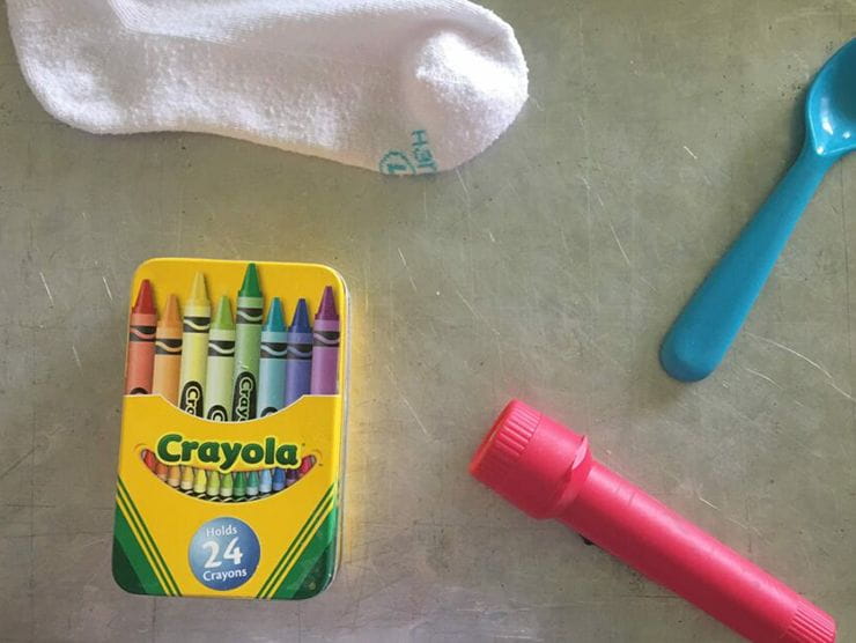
- How much length does the crayon tin at pixel (237, 435) have? Roughly is fine.
- 0.12 m.
- How wide does the crayon tin at pixel (237, 435) measure? Roughly is fine.
- 0.08 m.
- 0.026 m wide hole, the ribbed red cap at pixel (526, 458) pass or not
Write 1 for yes and 0 for no.
- 0
- Can u tell how long the spoon handle at pixel (740, 275) is
Roughly is fine.
- 0.10 m.
- Not the length, the width: how wide is the spoon handle at pixel (740, 275)? Roughly is fine.
- 0.02 m.
